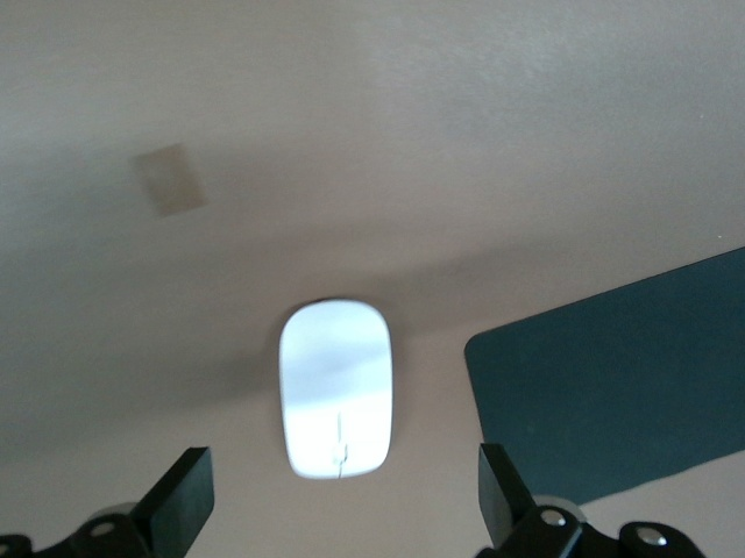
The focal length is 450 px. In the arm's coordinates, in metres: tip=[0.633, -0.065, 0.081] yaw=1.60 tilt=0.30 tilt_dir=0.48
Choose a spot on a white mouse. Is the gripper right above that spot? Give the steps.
White mouse: pixel (334, 342)
Where the gripper would land: (335, 347)
Error right in the image ≈ 0.000 m
Error up in the image ≈ 0.002 m
Image right, in the arm's axes = (cos(yaw), sin(yaw)) = (cos(1.60), sin(1.60)) = (-0.029, 1.000)
Image up, in the arm's axes = (-sin(yaw), cos(yaw)) = (-1.000, -0.029)
Move = error right × image right + error up × image up = 0.000 × (-0.029, 1.000) + 0.002 × (-1.000, -0.029) = (-0.002, 0.000) m
Goal = tip + move = (0.633, -0.065) + (-0.002, 0.000) = (0.631, -0.065) m
Distance to move = √((-0.002)² + 0.000²) = 0.002 m
Lined up (within 0.02 m)? 0.002 < 0.02, so yes
